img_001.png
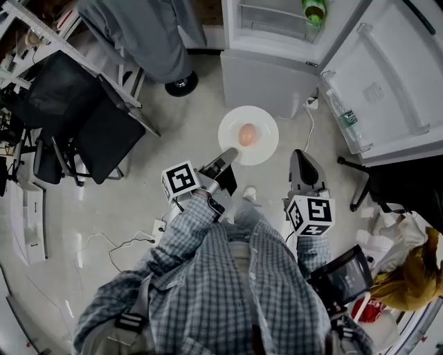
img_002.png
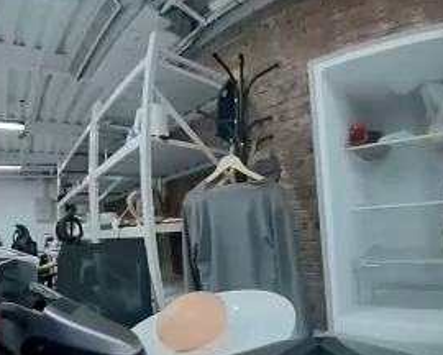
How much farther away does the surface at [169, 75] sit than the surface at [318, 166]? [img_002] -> The offset in depth of the surface at [169, 75] relative to the surface at [318, 166] is 85.5 centimeters.
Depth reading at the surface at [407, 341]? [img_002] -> The surface at [407, 341] has a depth from the camera of 40.1 centimeters.
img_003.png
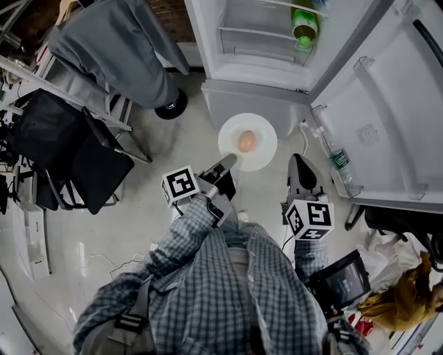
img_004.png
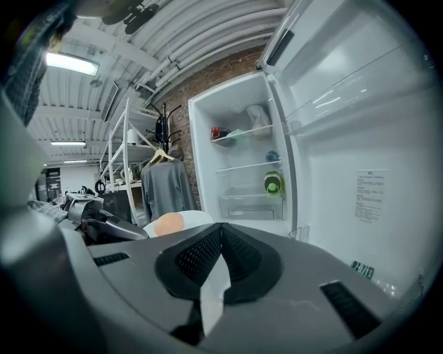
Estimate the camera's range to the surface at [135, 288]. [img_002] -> The photo places the surface at [135, 288] at a depth of 114.6 centimeters.
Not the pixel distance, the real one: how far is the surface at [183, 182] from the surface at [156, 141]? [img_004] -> Measured point to point, the surface at [183, 182] and the surface at [156, 141] are 48.9 centimeters apart.
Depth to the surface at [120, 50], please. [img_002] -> Relative to the camera, the surface at [120, 50] sits at a depth of 228.3 centimeters.
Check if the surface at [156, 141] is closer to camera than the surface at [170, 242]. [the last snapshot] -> No
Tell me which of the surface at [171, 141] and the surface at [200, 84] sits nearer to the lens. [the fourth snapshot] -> Looking at the surface at [171, 141] and the surface at [200, 84], the camera sits closer to the surface at [171, 141].
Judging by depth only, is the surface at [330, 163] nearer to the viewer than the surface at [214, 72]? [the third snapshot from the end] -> Yes
